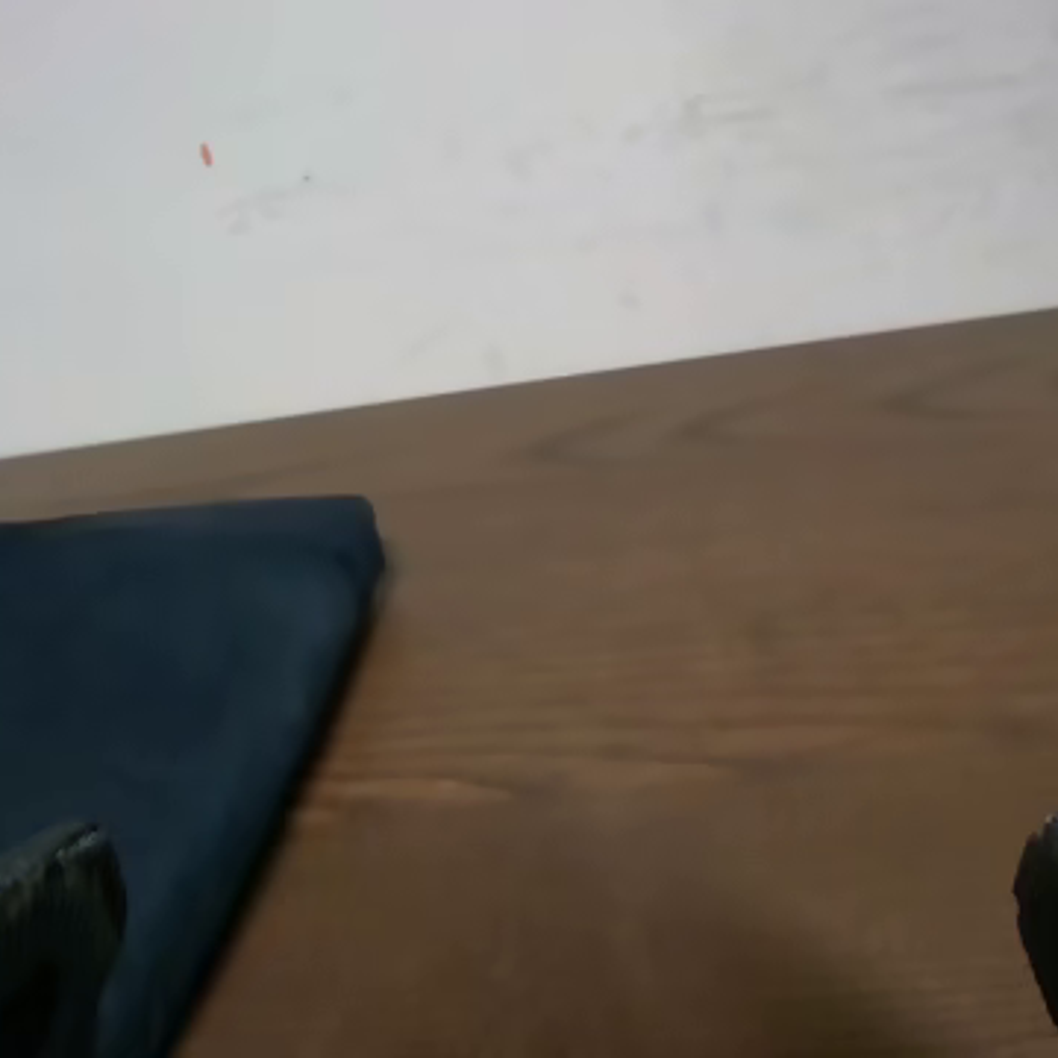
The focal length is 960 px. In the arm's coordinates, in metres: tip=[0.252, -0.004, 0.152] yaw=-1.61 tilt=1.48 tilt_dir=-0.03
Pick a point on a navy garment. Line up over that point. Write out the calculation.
Navy garment: at (42, 674)
Where the gripper would land: below the picture
Offset right in the picture: about -0.213 m
Offset up in the picture: about 0.209 m
Picture right, in the arm's axes = (cos(yaw), sin(yaw)) = (cos(-1.61), sin(-1.61)) = (-0.039, -0.999)
Picture up, in the arm's axes = (-sin(yaw), cos(yaw)) = (0.999, -0.039)
Move = offset right * picture right + offset up * picture up = -0.213 * (-0.039, -0.999) + 0.209 * (0.999, -0.039) = (0.217, 0.205) m
New position = tip + move = (0.252, -0.004) + (0.217, 0.205) = (0.469, 0.201) m
Distance to move = sqrt(0.217^2 + 0.205^2) = 0.299 m
Lined up before moving (within 0.02 m)? 0.299 >= 0.02, so no
